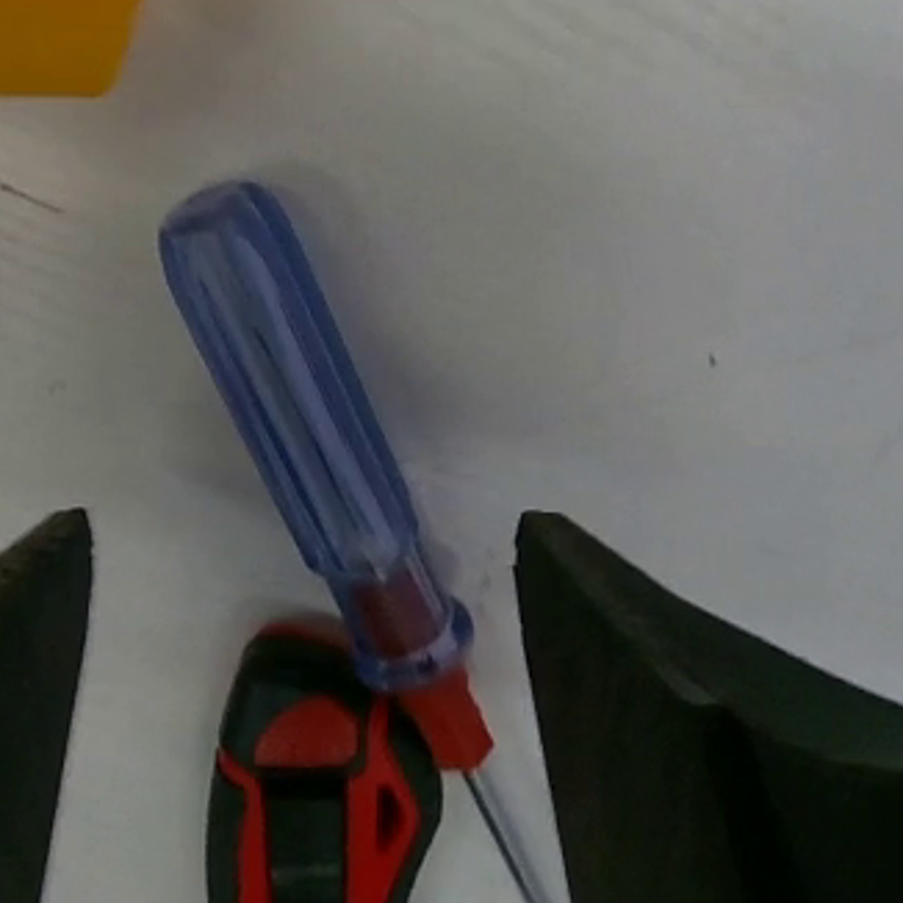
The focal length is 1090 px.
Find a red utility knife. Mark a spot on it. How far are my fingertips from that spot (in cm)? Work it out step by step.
Where the fingertips would meet: at (298, 536), depth ≈ 14.9 cm
Red utility knife: at (328, 785), depth ≈ 17.9 cm
Forward = object depth - fingertip depth = 17.9 - 14.9 = 3.0 cm
Right of the fingertips ≈ 0.5 cm
Down from the fingertips ≈ 4.6 cm
Straight-line distance = √(forward² + right² + down²) = √(3.0² + 0.5² + 4.6²) = 5.5 cm
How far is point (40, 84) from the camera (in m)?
0.113
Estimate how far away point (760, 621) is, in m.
0.189
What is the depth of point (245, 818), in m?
0.182
